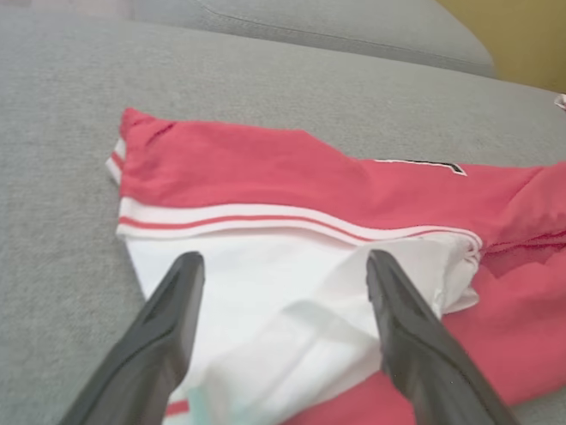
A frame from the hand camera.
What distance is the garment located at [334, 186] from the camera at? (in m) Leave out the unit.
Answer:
0.208
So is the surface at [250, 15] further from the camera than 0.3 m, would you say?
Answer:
yes
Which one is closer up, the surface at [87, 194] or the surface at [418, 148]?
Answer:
surface at [87, 194]
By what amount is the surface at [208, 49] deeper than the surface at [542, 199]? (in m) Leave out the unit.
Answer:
0.096
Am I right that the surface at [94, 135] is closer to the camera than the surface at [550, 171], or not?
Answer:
yes
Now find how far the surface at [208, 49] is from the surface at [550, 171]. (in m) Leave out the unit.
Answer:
0.257
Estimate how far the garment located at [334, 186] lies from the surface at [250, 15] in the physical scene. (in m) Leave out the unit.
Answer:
0.416
